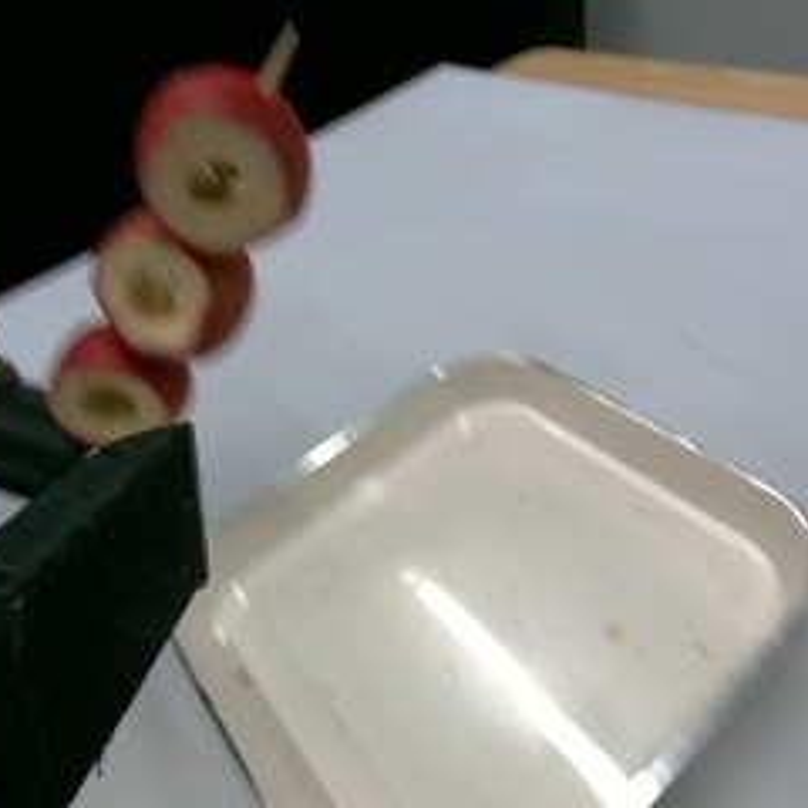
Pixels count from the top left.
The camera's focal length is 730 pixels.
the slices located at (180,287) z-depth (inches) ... 5.7
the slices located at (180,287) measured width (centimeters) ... 3.0
